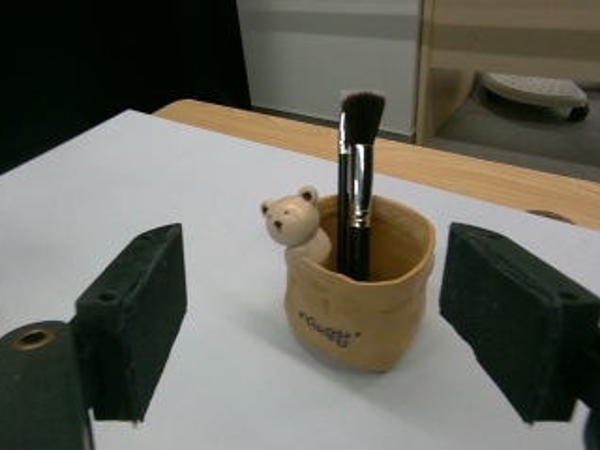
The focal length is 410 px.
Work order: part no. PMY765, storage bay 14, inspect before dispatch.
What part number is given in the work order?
PMY765

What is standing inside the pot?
Brushes with black handles

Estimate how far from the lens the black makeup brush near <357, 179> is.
approx. 9 inches

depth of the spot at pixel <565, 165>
approx. 55 inches

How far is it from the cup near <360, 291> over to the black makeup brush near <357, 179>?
approx. 3 inches

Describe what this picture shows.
A tan pot with a small bear figure on its rim holds brushes on a white surface, between the dark jaws of a gripper.

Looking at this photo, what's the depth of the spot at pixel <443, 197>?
approx. 14 inches

